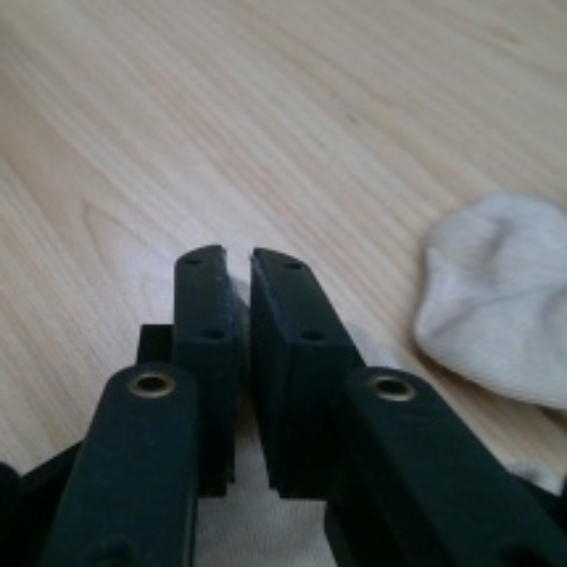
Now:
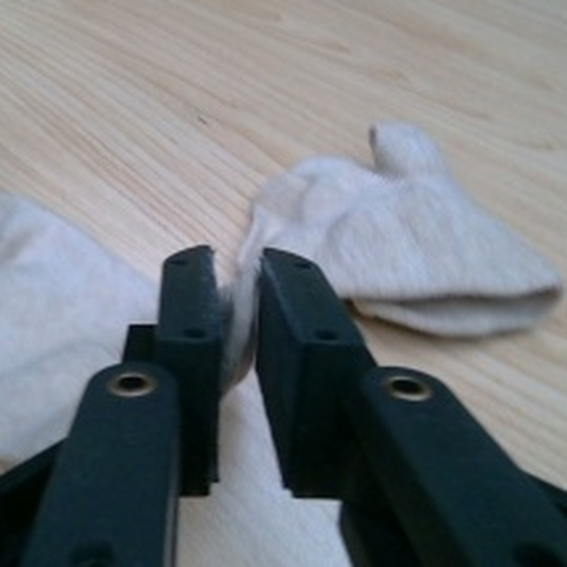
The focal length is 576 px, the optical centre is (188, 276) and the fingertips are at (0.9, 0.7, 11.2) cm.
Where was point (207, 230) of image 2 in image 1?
[367, 276]
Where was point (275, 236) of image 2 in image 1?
[462, 301]
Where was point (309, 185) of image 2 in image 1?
[501, 234]
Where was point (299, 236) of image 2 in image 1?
[500, 309]
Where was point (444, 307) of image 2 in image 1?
out of view
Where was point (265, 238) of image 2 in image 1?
[446, 302]
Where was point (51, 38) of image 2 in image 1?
out of view
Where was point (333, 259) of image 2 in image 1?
[556, 357]
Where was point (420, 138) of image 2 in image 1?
out of view
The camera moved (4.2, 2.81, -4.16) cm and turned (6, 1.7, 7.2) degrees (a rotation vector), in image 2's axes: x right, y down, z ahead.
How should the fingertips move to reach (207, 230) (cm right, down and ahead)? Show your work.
In image 1: (367, 276)
Lens distortion: small
Corrected for the turn = (367, 276) rotated by (-6, -1.7, -7.2) degrees = (351, 315)
Shift in x = 351 − 207 = 144 px
Pixels from centre = 351 − 188 = 163 px
Depth = (focal length × move right − pixels from centre × move ahead) ÷ shift = (576 × 4.2 − 163 × (-4.16)) ÷ 144 = (2419.2 − (-678.08)) ÷ 144 = 3097.28 ÷ 144 = 21.5 cm
Right of the camera = (x − centre x) × depth ÷ focal length = (207 − 188) × 21.5 ÷ 576 = 0.7 cm
Down from the camera = (y − centre y) × depth ÷ focal length = (230 − 276) × 21.5 ÷ 576 = -1.7 cm
Offset = (right, down, depth) − fingertips = (0.7, -1.7, 21.5) − (0.9, 0.7, 11.2) = (-0.2, -2.4, 10.3) cm
If I closed now, would that point be between the fingertips? no
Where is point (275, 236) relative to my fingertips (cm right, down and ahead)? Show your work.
In image 1: (462, 301)
Lens distortion: small
Corrected for the turn = (462, 301) rotated by (-6, -1.7, -7.2) degrees = (448, 328)
Shift in x = 448 − 275 = 173 px
Pixels from centre = 448 − 188 = 260 px
Depth = (focal length × move right − pixels from centre × move ahead) ÷ shift = (576 × 4.2 − 260 × (-4.16)) ÷ 173 = (2419.2 − (-1081.6)) ÷ 173 = 3500.8 ÷ 173 = 20.2 cm
Right of the camera = (x − centre x) × depth ÷ focal length = (275 − 188) × 20.2 ÷ 576 = 3.1 cm
Down from the camera = (y − centre y) × depth ÷ focal length = (236 − 276) × 20.2 ÷ 576 = -1.4 cm
Offset = (right, down, depth) − fingertips = (3.1, -1.4, 20.2) − (0.9, 0.7, 11.2) = (2.2, -2.1, 9.0) cm
If I closed now, would that point be between the fingertips? no
